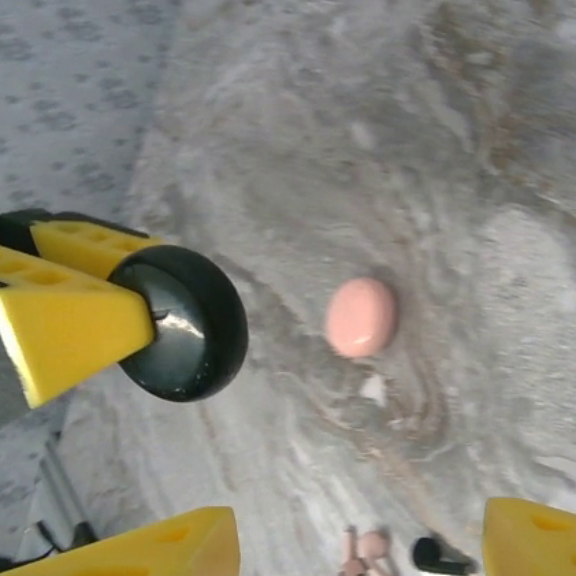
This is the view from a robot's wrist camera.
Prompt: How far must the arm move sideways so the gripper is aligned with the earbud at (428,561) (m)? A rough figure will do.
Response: right 0.04 m

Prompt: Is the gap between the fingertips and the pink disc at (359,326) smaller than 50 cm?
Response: yes

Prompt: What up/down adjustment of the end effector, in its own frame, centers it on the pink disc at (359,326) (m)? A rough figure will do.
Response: down 0.07 m

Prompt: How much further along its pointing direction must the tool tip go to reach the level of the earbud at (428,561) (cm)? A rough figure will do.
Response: 12 cm

